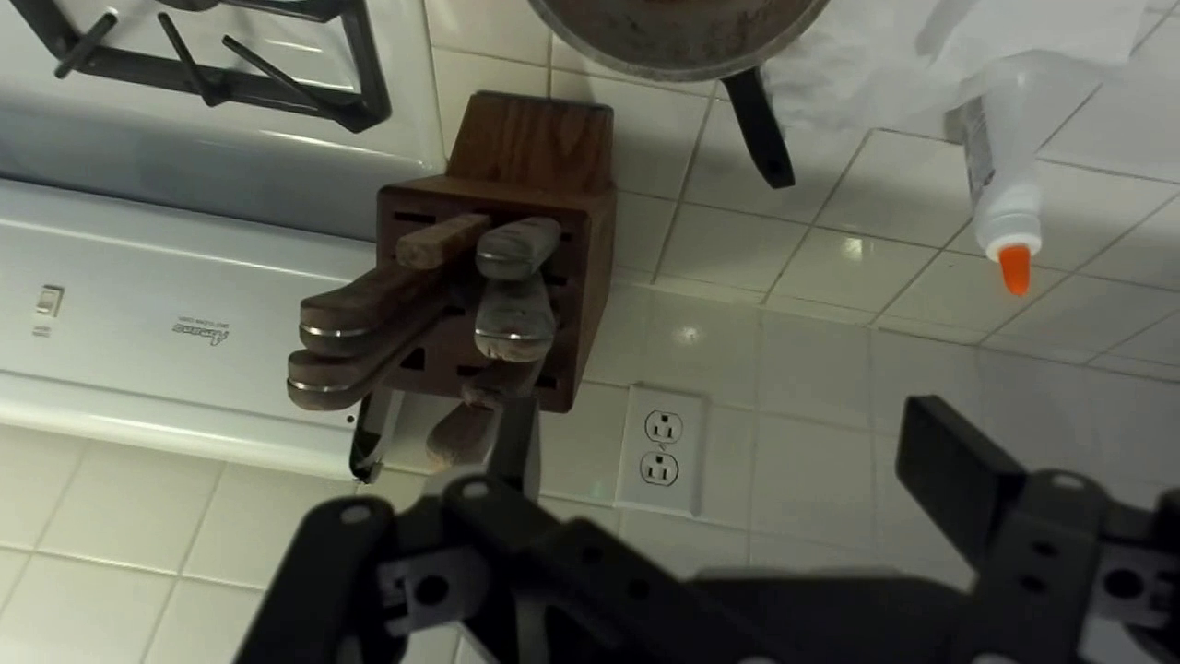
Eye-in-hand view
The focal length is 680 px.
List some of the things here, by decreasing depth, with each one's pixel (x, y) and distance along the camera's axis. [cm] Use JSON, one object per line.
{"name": "white gas stove", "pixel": [177, 176], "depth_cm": 62.3}
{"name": "white electrical outlet", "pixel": [662, 456], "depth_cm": 59.3}
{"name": "wooden knife block", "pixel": [513, 158], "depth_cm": 44.8}
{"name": "white paper towel", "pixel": [862, 64], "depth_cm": 40.3}
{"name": "metal frying pan", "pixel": [682, 41], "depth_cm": 38.4}
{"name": "white glue bottle", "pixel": [1000, 148], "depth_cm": 37.6}
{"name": "wooden handled knife", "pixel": [433, 246], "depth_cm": 26.3}
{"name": "wooden handled knife", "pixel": [360, 307], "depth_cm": 25.2}

